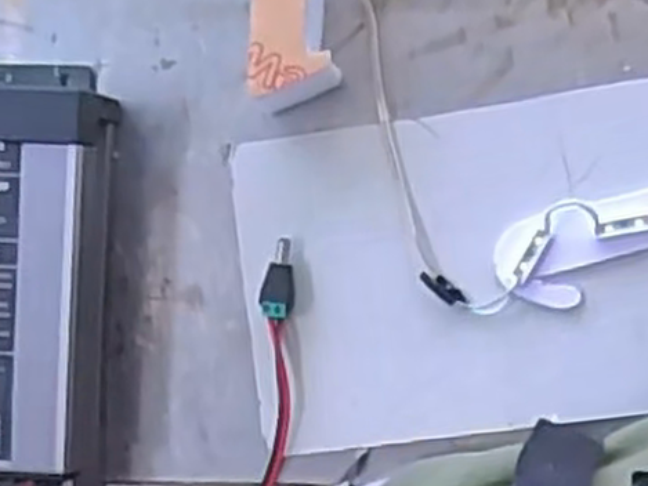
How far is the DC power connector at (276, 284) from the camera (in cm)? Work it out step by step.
Endpoints: (281, 237), (274, 321)
Actual span ≈ 3.7 cm
Span in pixels = √((281 − 274)² + (321 − 237)²) = 84 px
Focal length ≈ 1090 px
Depth = focal length × actual span / span in pixels = 1090 × 3.7 / 84 = 48.0 cm
